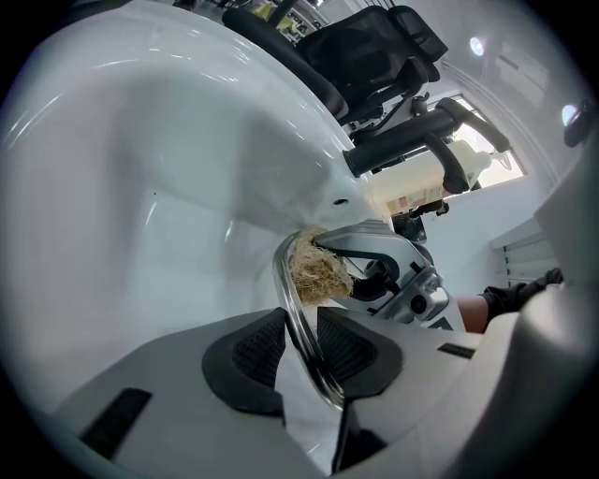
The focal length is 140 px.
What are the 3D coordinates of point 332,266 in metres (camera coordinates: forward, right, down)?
(0.114, 0.026, 0.022)

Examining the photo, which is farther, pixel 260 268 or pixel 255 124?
pixel 260 268

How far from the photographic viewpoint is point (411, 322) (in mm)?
112

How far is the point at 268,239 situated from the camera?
0.599 ft

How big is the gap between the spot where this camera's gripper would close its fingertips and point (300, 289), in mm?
15

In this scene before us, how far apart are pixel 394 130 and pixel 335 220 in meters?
0.144

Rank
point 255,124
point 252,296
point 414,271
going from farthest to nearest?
point 252,296 → point 414,271 → point 255,124

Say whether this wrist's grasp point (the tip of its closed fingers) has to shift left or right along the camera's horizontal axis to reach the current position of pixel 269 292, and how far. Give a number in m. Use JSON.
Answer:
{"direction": "left", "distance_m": 0.048}

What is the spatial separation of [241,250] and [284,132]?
0.126 m

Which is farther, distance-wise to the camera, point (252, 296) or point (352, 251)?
point (252, 296)

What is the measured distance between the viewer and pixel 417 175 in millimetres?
185

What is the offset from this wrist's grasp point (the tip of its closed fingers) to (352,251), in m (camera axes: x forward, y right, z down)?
(0.008, 0.036, -0.043)

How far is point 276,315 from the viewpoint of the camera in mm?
90

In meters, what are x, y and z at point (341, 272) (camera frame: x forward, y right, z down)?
(0.117, 0.034, 0.029)

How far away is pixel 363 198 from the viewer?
0.626 feet

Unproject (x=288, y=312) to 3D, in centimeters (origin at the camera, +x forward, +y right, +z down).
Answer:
(9.7, -0.9, 5.4)

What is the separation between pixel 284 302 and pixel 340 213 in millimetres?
150

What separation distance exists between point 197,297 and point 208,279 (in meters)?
0.020

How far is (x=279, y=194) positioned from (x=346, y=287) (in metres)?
0.120

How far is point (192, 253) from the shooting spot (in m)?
0.114

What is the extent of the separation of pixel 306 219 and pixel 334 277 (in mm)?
107

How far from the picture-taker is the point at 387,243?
11.3 centimetres

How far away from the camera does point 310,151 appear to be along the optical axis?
12.4 centimetres

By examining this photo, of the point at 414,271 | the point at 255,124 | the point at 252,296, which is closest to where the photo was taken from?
the point at 255,124

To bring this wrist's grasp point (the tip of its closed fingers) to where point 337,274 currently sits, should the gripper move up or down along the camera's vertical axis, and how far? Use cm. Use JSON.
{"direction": "up", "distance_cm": 2.4}

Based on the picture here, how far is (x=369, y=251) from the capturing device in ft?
0.382
